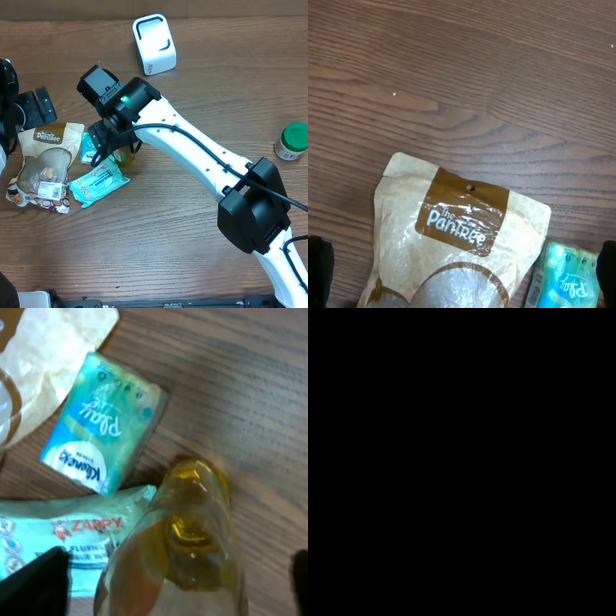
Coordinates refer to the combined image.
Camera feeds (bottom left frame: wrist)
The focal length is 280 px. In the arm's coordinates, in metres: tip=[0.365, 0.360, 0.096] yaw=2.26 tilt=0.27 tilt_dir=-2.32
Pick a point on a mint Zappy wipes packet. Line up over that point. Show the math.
Mint Zappy wipes packet: pixel (63, 534)
Going straight down, the gripper lands at: (194, 487)
Gap right in the image ≈ -0.083 m
Gap up in the image ≈ -0.025 m
Image right, in the arm's axes = (cos(yaw), sin(yaw)) = (cos(2.26), sin(2.26)) = (-0.636, 0.772)
Image up, in the arm's axes = (-sin(yaw), cos(yaw)) = (-0.772, -0.636)
Move = gap right × image right + gap up × image up = -0.083 × (-0.636, 0.772) + (-0.025) × (-0.772, -0.636) = (0.072, -0.048) m
New position = tip + move = (0.365, 0.360) + (0.072, -0.048) = (0.437, 0.312) m
Length of the move = √(0.072² + (-0.048)²) = 0.087 m
Already lined up (within 0.02 m)? 0.087 ≥ 0.02, so no
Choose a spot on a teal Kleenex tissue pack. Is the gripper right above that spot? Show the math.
Teal Kleenex tissue pack: pixel (101, 424)
Going straight down, the gripper lands at: (194, 487)
Gap right in the image ≈ -0.055 m
Gap up in the image ≈ 0.044 m
Image right, in the arm's axes = (cos(yaw), sin(yaw)) = (cos(2.26), sin(2.26)) = (-0.636, 0.772)
Image up, in the arm's axes = (-sin(yaw), cos(yaw)) = (-0.772, -0.636)
Move = gap right × image right + gap up × image up = -0.055 × (-0.636, 0.772) + 0.044 × (-0.772, -0.636) = (0.001, -0.070) m
New position = tip + move = (0.365, 0.360) + (0.001, -0.070) = (0.366, 0.290) m
Length of the move = √(0.001² + (-0.070)²) = 0.070 m
Lined up (within 0.02 m)? 0.070 ≥ 0.02, so no
